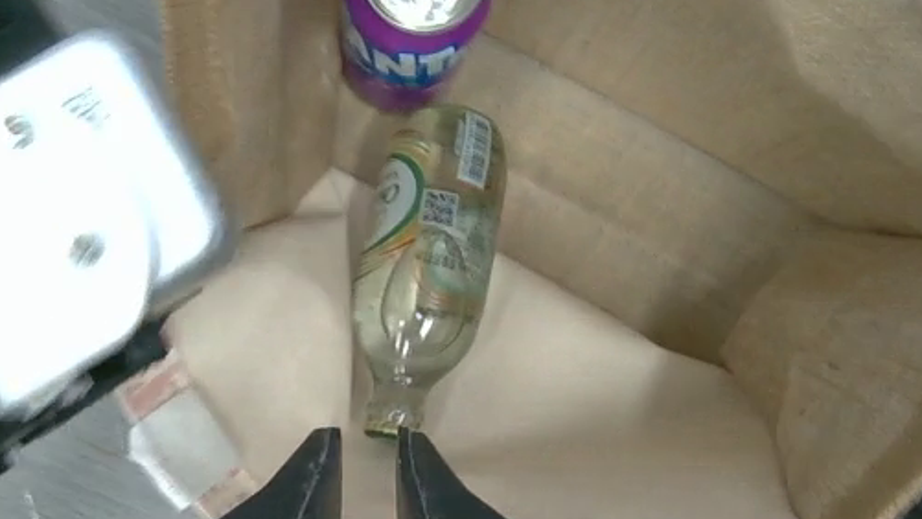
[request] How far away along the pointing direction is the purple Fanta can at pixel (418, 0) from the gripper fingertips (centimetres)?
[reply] 22 centimeters
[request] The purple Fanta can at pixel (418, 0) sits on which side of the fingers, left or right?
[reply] right
